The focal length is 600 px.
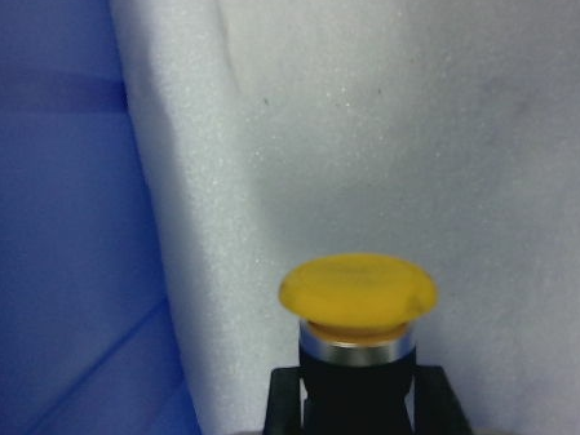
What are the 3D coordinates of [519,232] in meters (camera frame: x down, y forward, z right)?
(0.005, 0.208, 0.081)

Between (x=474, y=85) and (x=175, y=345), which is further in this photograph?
(x=175, y=345)

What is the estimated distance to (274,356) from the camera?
0.23m

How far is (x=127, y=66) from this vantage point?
21.5cm

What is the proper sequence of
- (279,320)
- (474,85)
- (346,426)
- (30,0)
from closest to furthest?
(346,426), (30,0), (474,85), (279,320)

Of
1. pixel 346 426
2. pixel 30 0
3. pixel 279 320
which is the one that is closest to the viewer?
pixel 346 426

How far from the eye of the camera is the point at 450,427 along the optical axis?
125 millimetres

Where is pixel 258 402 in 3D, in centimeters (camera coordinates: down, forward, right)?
(6.9, 22.8, -1.1)

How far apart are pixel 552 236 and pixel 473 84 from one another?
0.197 feet

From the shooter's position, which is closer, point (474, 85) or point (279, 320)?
point (474, 85)

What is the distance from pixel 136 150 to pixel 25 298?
0.277ft

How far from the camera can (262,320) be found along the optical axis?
0.731 ft

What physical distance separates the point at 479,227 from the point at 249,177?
8.3 centimetres

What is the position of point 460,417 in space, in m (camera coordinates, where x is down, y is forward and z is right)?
(0.043, 0.130, 0.037)

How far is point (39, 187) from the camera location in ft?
0.52

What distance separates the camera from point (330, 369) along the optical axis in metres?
0.14

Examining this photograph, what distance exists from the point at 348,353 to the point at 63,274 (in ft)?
0.27

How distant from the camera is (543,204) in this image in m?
0.21

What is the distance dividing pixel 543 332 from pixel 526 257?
0.093 feet

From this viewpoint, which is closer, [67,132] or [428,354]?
[67,132]

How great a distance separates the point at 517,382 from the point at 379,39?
0.13 metres

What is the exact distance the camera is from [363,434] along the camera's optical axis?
0.451 ft

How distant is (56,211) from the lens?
0.546 feet
